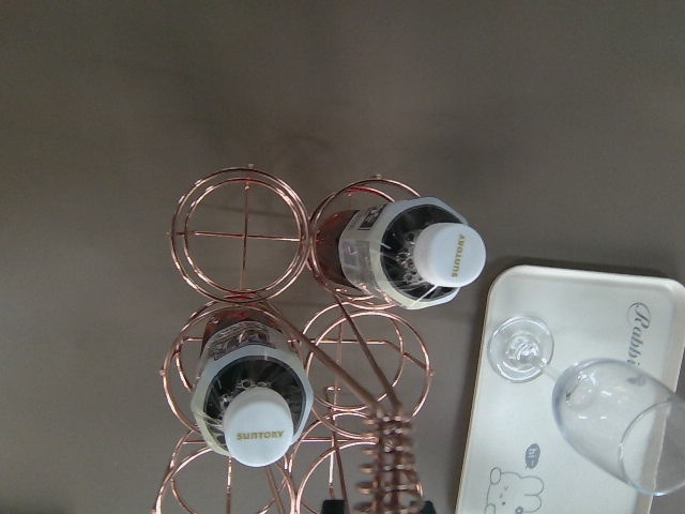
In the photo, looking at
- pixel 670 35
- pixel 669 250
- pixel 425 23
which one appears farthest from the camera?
pixel 669 250

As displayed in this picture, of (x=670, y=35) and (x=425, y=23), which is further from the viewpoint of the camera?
(x=670, y=35)

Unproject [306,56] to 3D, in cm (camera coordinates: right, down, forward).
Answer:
(-3.2, -17.9, 43.8)

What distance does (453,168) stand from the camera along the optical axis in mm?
470

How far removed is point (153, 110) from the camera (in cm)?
43.0

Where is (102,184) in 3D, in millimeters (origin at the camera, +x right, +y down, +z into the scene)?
(-211, -66, 436)

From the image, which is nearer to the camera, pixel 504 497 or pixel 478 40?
pixel 478 40

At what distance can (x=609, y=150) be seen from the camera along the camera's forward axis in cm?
48.6

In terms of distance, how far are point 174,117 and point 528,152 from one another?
327 millimetres

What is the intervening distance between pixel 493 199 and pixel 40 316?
1.423 feet

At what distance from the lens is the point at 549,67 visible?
18.30 inches

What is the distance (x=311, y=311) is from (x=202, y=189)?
0.15 meters

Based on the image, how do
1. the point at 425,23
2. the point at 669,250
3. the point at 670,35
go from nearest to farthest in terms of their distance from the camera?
the point at 425,23 < the point at 670,35 < the point at 669,250

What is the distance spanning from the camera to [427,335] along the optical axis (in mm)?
497

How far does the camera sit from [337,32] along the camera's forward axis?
1.434 feet

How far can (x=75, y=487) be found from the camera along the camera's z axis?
0.48m

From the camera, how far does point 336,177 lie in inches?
18.05

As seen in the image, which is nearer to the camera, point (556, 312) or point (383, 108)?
point (383, 108)

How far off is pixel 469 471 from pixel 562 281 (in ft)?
0.72

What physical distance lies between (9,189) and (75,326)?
0.13 m

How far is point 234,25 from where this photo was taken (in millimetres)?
426

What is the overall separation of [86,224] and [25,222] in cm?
5.1

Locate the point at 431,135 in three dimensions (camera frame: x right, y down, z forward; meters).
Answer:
(0.082, -0.116, 0.462)
